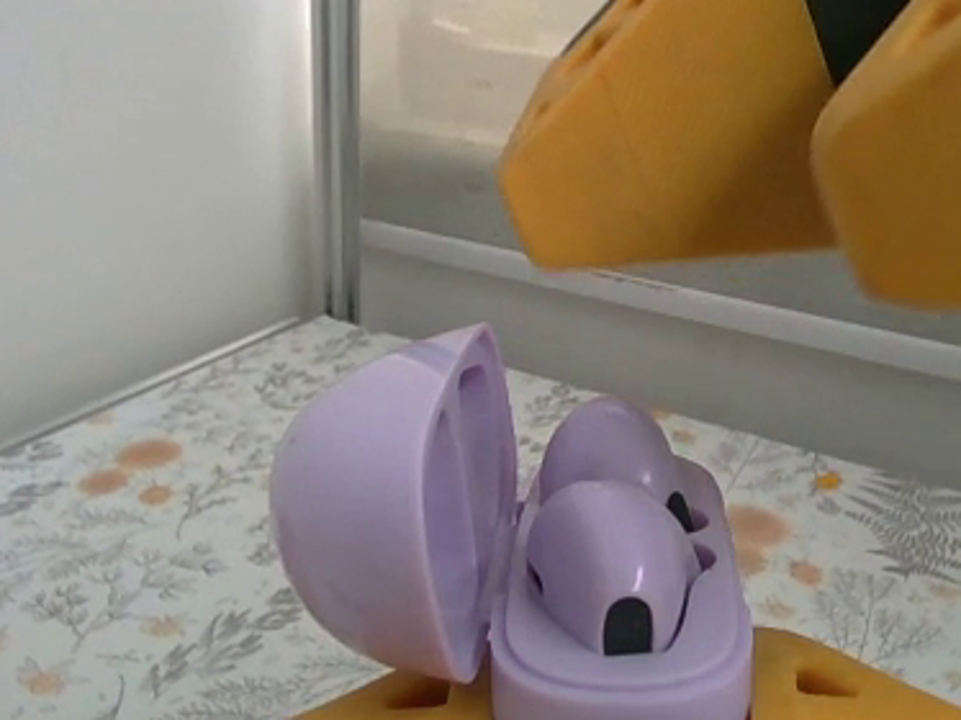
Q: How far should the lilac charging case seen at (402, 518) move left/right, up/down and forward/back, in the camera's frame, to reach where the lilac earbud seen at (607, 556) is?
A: right: 1.4 centimetres / down: 0.3 centimetres / forward: 0.3 centimetres
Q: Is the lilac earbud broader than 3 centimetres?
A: no
